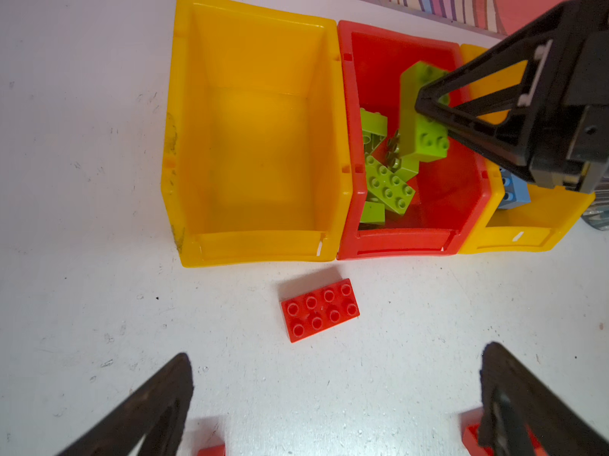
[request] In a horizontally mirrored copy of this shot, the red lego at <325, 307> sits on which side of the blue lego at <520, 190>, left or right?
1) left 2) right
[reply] 2
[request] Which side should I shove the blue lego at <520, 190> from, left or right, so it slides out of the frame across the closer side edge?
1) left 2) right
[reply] 1
